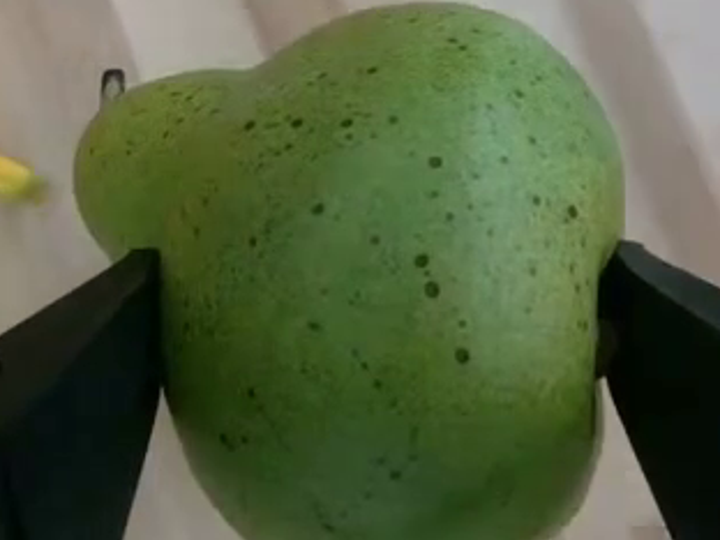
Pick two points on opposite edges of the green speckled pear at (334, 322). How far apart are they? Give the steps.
Actual span ≈ 6.2 cm
Opposite edges: (167, 379), (620, 226)
Span in pixels = √((620 − 167)² + (379 − 226)²) = 478 px
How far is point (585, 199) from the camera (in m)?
0.094
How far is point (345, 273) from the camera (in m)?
0.085
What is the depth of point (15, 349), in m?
0.074
